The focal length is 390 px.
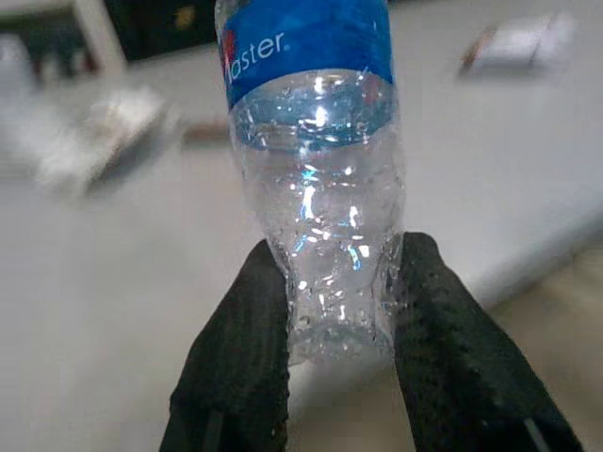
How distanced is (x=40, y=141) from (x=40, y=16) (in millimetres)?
825

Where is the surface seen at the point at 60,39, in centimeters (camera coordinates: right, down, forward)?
(-61.2, -47.2, 96.8)

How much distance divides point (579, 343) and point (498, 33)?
788 mm

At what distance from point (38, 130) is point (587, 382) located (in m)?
1.042

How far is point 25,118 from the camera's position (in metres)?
0.335

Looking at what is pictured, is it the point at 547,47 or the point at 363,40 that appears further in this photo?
the point at 547,47

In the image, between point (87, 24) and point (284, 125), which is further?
point (87, 24)

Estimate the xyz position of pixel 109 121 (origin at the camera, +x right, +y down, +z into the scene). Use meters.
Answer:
(-0.166, -0.090, 0.330)

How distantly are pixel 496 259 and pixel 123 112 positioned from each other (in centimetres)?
31.3

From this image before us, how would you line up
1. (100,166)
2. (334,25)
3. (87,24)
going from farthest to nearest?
(87,24) > (100,166) > (334,25)

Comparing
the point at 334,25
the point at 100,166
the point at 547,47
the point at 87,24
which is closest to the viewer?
the point at 334,25

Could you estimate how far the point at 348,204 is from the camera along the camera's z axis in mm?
89

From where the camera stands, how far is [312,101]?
0.298 feet

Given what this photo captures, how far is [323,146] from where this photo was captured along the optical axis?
0.299ft

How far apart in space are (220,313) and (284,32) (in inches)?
2.51

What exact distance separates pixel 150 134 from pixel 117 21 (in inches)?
33.38

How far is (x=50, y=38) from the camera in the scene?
958 millimetres

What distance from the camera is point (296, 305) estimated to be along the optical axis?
86 millimetres

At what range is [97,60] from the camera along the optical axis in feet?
3.308

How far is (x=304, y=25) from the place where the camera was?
87mm

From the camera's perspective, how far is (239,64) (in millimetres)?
95

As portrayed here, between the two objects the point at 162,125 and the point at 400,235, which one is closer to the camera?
the point at 400,235

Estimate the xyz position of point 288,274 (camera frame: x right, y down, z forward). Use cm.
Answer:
(-0.3, 1.1, 8.7)
